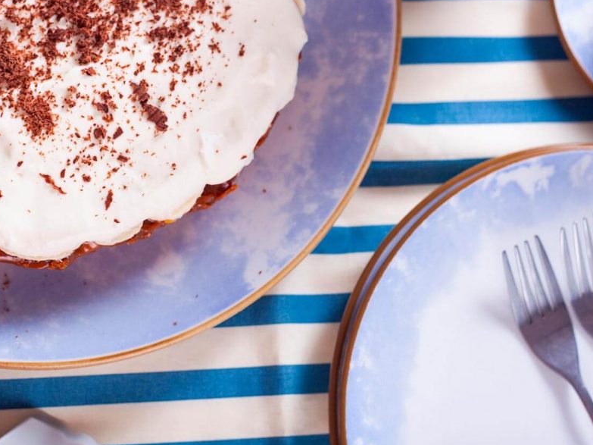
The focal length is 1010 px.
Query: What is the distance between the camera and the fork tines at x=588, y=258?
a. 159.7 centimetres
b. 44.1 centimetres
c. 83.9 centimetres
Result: b
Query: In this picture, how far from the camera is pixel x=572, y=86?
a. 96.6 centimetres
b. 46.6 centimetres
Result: b
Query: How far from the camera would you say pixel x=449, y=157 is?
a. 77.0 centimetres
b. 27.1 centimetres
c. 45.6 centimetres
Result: c
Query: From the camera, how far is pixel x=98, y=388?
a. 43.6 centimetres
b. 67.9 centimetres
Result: a
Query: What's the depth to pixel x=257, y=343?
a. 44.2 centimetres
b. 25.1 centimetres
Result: a
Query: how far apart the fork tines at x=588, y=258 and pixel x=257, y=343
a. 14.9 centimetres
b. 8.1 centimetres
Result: a
